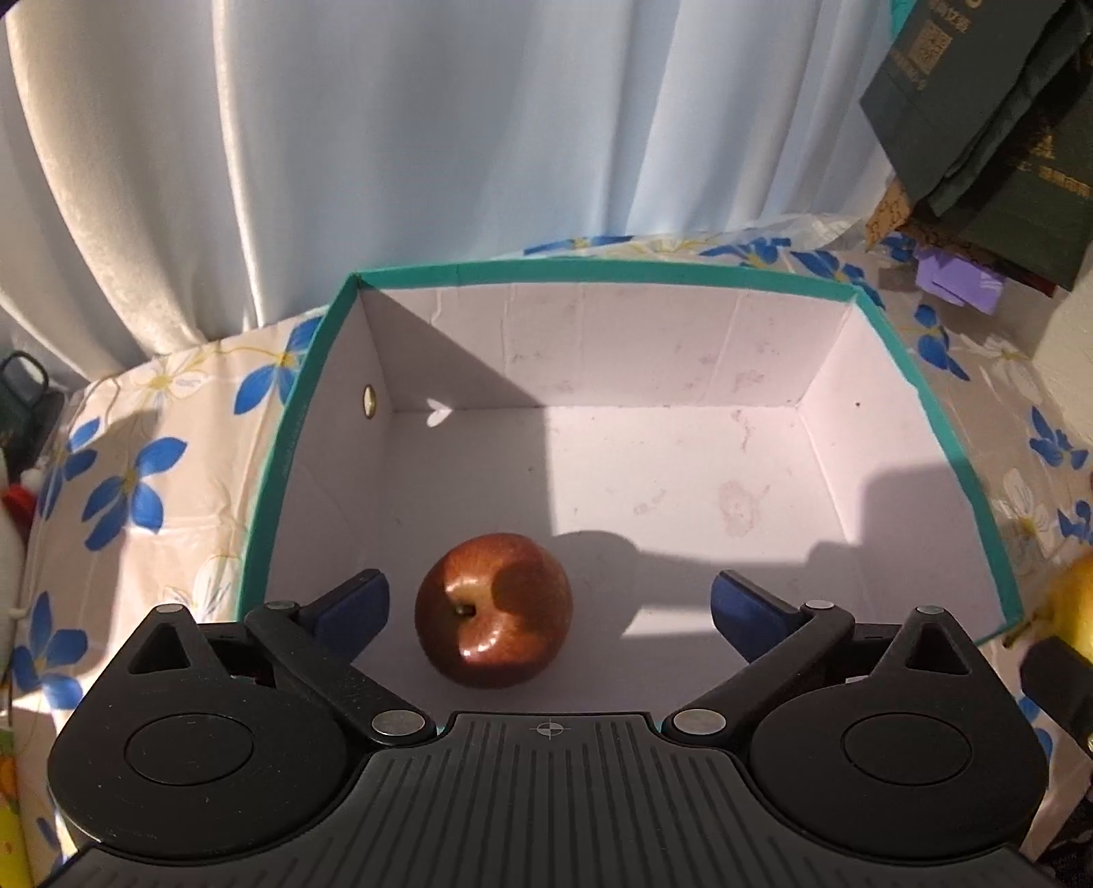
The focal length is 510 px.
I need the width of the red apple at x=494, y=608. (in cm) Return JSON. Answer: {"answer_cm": 6.5}
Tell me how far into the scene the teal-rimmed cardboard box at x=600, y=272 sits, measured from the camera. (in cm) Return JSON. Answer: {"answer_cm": 24.5}
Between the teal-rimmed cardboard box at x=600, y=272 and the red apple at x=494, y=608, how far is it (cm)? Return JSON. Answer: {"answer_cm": 16.7}
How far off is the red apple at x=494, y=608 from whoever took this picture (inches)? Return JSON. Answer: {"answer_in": 7.4}
